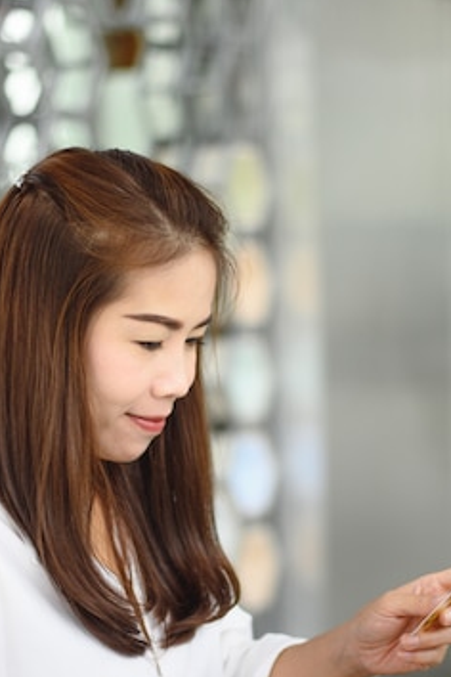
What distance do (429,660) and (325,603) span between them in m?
3.22

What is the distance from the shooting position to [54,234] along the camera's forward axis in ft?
4.98

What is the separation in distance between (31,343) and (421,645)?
0.49 metres

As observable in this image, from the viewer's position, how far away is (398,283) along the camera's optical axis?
516cm

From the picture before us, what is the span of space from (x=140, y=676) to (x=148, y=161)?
519mm

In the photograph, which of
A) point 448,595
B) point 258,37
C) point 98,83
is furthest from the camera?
point 258,37

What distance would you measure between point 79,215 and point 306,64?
329 centimetres

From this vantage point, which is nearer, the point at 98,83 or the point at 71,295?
the point at 71,295

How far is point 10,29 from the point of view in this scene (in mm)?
3642

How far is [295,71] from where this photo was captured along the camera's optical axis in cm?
470

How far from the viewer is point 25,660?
59.2 inches

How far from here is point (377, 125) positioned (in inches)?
200

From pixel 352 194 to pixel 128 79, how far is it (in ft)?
3.40

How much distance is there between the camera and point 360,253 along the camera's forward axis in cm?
494

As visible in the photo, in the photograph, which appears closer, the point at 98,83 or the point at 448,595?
the point at 448,595

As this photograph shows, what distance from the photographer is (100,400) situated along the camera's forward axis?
1.53 m

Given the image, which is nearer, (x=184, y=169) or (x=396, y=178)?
(x=184, y=169)

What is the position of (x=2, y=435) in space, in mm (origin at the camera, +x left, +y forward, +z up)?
(210, 1514, -91)

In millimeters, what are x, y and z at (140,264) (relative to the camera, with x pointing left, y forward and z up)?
(80, 1510, 69)

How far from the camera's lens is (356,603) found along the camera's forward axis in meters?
4.91

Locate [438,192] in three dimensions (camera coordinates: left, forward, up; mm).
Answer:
(-727, 5434, 499)

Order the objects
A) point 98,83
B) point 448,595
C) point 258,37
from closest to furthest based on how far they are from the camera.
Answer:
point 448,595
point 98,83
point 258,37

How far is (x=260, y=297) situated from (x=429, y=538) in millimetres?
1159
